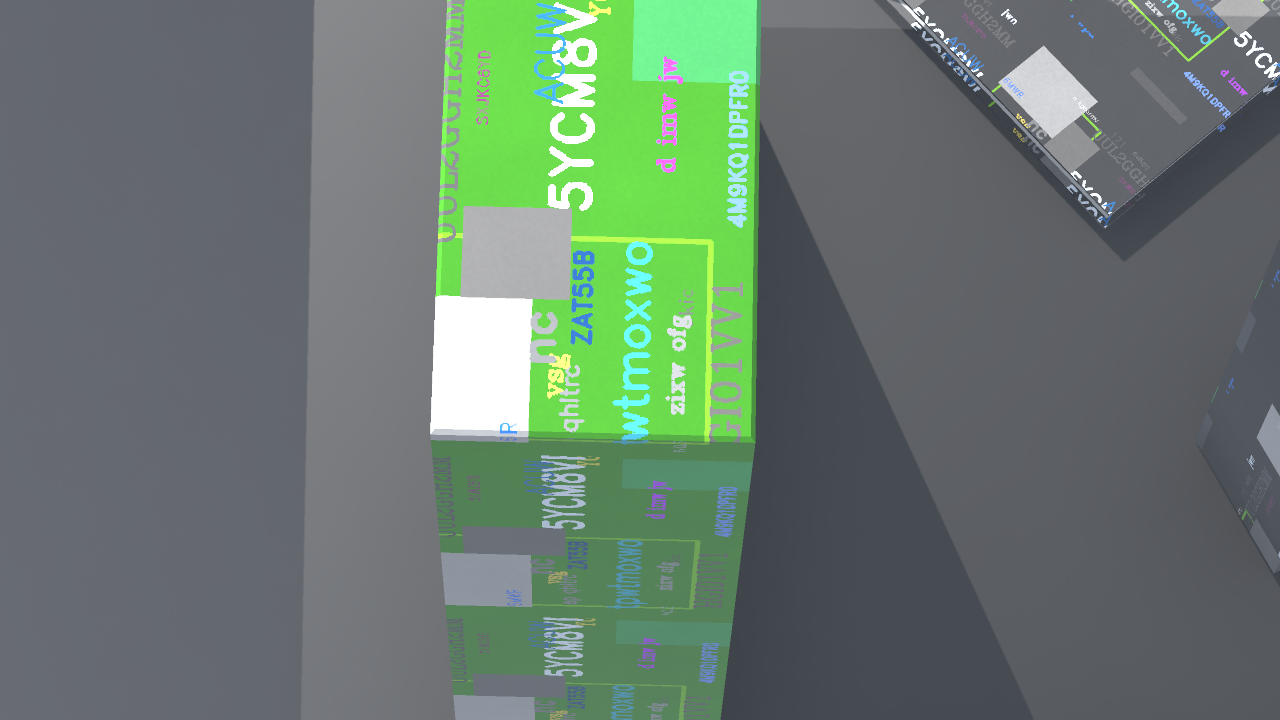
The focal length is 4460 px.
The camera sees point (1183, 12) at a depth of 109.1 cm.
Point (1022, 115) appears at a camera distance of 108.1 cm.
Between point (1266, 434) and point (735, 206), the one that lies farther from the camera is point (1266, 434).
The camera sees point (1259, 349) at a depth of 98.5 cm.
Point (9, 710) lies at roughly 103.8 cm from the camera.
